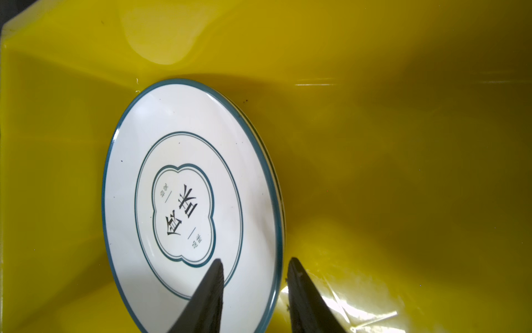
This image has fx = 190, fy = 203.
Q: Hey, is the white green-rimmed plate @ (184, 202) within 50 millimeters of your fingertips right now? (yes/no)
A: No
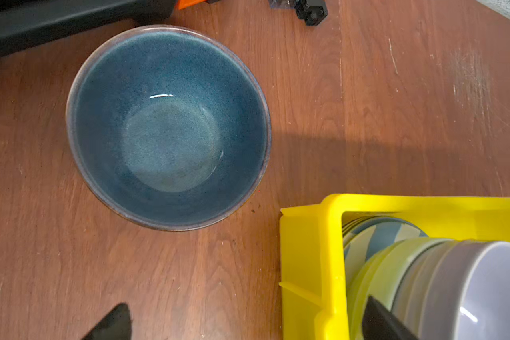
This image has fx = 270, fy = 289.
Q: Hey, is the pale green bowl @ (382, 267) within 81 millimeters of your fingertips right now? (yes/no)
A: No
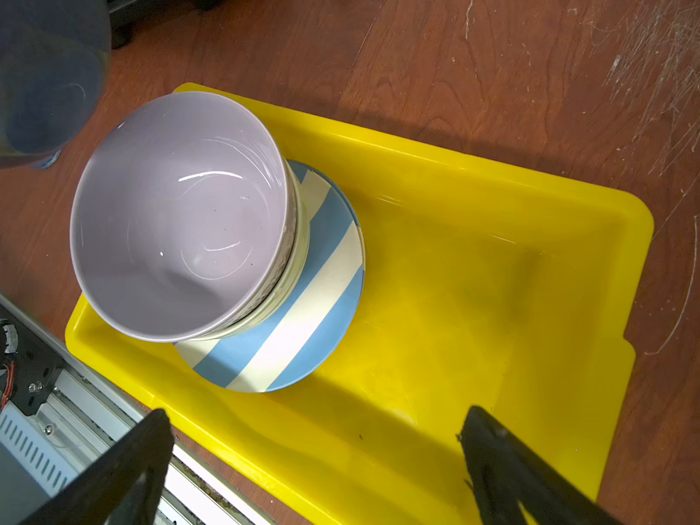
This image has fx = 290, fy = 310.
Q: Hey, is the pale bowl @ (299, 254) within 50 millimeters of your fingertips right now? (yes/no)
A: No
